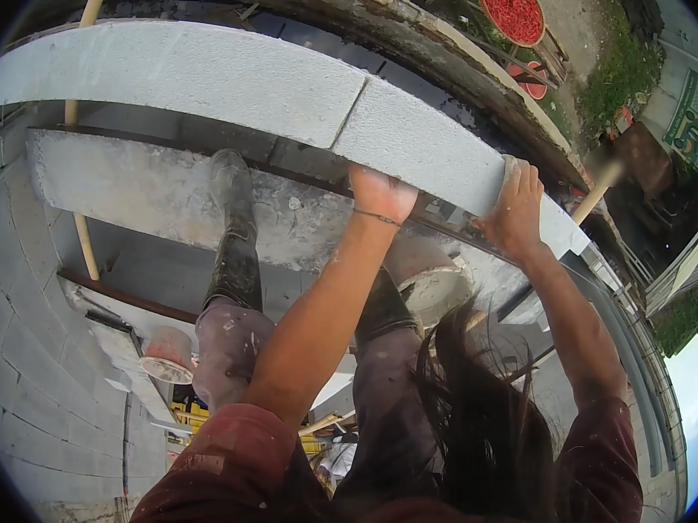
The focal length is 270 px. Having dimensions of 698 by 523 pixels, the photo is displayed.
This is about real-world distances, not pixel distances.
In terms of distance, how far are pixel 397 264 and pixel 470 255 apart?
1.116ft

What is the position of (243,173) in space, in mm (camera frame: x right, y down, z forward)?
(-246, -202, 565)

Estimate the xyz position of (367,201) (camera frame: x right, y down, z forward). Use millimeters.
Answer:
(23, -75, 328)

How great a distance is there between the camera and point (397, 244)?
82.4cm

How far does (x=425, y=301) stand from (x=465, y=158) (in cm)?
62.1

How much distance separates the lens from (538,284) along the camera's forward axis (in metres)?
0.31

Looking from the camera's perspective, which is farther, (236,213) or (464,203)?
(236,213)

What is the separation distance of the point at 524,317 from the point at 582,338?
46.93 inches

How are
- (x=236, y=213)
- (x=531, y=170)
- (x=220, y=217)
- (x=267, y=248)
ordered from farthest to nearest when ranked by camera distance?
1. (x=267, y=248)
2. (x=220, y=217)
3. (x=236, y=213)
4. (x=531, y=170)

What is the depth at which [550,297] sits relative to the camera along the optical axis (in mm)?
294

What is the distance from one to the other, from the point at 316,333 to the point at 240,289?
0.20 m

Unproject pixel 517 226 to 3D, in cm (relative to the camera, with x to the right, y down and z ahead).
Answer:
(23.4, -4.8, 31.9)

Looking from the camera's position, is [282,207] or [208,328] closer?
[208,328]

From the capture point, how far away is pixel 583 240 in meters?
0.85

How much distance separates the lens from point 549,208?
1.298 ft

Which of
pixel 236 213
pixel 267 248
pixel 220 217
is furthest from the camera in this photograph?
pixel 267 248

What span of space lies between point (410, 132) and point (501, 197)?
0.16 m

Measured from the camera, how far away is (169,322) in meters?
0.98

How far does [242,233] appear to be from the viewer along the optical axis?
0.53 m

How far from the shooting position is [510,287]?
113.4 centimetres

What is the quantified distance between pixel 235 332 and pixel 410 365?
0.31 metres

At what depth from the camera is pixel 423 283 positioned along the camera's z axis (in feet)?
2.62

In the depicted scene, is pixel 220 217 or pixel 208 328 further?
pixel 220 217
